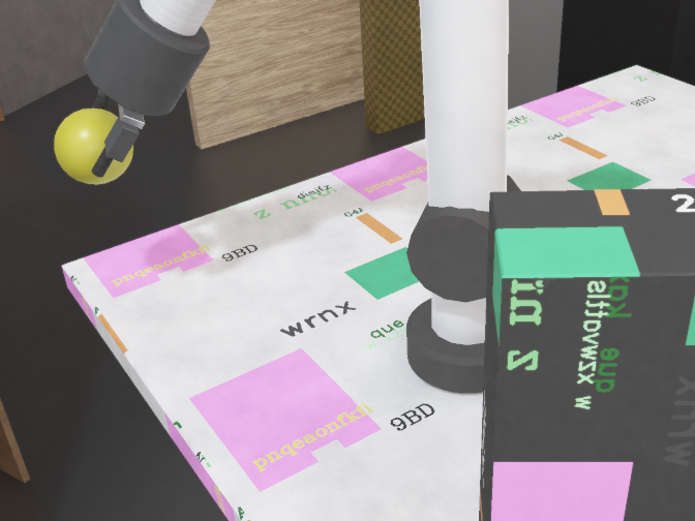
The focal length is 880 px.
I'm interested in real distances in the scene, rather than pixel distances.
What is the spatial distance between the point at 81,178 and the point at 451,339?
1.035ft

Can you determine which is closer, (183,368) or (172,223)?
(183,368)

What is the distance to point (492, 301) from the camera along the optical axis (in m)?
0.33

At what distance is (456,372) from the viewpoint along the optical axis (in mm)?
656

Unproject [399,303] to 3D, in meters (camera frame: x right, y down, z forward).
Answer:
(0.046, 0.038, 0.772)

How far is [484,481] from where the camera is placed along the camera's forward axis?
0.39 metres

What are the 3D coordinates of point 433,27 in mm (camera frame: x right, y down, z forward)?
(53, -143, 540)

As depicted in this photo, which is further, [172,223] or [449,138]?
[172,223]

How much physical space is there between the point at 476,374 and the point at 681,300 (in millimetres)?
374

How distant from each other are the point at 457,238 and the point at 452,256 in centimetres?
1.6

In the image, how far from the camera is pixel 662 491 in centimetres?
33.7

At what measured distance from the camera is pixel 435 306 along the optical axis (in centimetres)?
66.4

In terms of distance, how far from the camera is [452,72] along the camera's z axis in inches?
21.60

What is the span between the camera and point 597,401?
314mm

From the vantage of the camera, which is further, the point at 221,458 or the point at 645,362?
the point at 221,458

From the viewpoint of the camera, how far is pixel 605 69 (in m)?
1.76

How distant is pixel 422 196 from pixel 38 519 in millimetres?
1111
